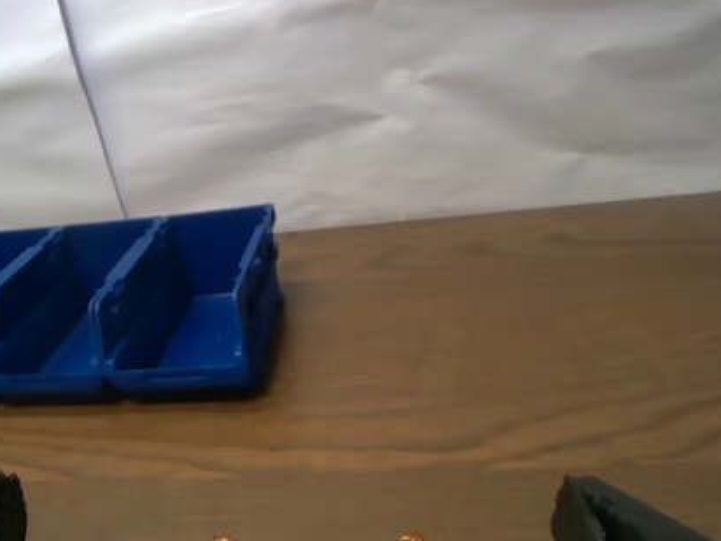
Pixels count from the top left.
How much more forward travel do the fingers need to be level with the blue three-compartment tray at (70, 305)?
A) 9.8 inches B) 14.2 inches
B
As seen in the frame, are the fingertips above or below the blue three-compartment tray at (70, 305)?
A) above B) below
B
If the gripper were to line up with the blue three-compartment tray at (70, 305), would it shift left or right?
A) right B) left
B
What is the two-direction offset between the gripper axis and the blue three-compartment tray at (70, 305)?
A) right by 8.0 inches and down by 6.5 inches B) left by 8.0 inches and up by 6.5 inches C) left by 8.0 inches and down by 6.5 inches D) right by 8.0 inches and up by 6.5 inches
C
